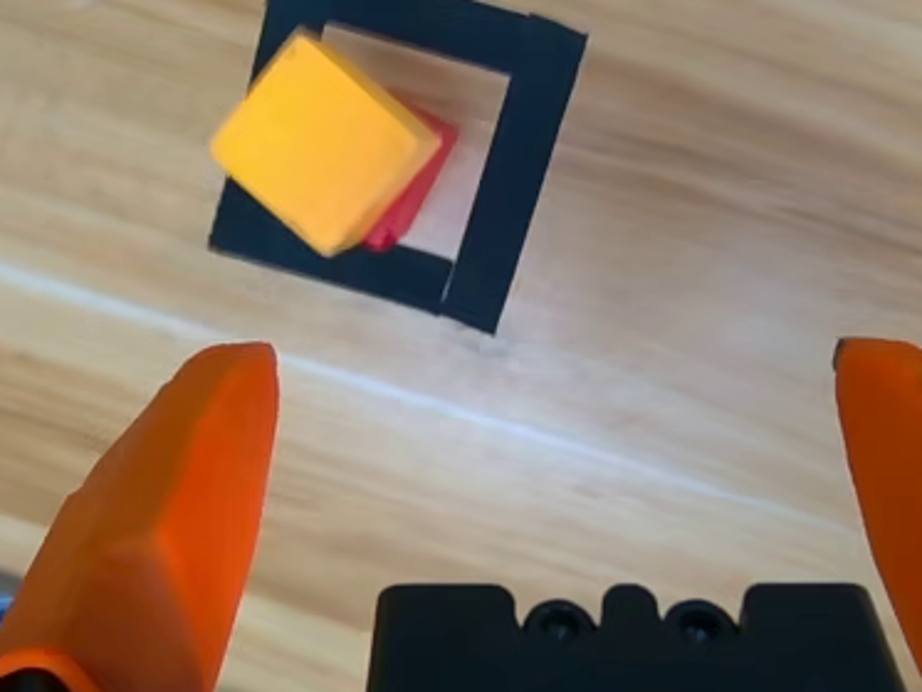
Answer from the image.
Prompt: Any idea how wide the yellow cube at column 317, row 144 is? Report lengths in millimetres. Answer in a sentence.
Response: Side to side, the width of the yellow cube at column 317, row 144 is about 43 millimetres.

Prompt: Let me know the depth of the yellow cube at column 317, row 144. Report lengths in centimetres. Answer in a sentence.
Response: The z-distance from the camera to the yellow cube at column 317, row 144 is 23.9 centimetres.

